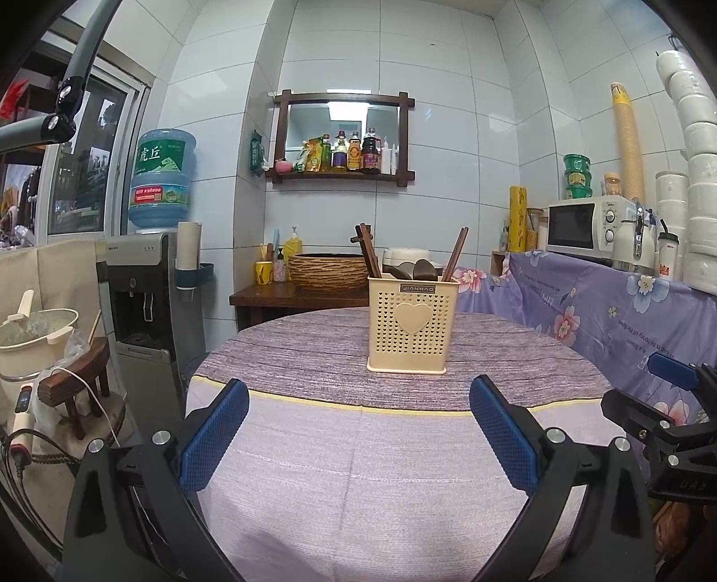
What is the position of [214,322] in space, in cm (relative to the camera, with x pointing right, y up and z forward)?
(-62.3, -9.2, 107.0)

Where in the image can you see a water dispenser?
(143, 286)

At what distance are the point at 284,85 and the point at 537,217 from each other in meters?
1.60

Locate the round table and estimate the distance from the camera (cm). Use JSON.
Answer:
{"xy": [358, 469], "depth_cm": 23.1}

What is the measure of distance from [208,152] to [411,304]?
1079 mm

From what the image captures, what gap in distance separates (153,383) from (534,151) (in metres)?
2.17

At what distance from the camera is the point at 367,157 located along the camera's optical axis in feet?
4.00

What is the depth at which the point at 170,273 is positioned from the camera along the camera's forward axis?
78.2 cm

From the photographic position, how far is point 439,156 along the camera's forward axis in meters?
1.34

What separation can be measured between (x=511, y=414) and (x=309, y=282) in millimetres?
1016

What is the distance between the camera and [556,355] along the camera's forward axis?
0.47 meters

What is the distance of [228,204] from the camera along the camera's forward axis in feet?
3.19

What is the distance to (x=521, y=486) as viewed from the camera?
5.8 cm

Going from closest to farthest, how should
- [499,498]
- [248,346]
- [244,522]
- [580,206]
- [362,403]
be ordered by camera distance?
1. [244,522]
2. [499,498]
3. [362,403]
4. [248,346]
5. [580,206]

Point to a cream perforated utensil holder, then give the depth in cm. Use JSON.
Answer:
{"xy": [412, 324], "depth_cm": 41.9}

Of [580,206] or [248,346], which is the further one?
[580,206]

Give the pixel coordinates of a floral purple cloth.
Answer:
(604, 323)

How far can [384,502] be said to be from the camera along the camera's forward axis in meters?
0.19

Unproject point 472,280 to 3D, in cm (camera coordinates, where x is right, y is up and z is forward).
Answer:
(44.1, 8.1, 100.4)

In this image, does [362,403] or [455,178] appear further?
[455,178]

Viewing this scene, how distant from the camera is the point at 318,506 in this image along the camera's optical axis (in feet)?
0.60

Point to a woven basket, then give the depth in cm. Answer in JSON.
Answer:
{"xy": [329, 268], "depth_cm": 101.4}

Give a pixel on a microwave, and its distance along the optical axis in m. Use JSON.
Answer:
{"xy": [587, 223], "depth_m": 0.784}
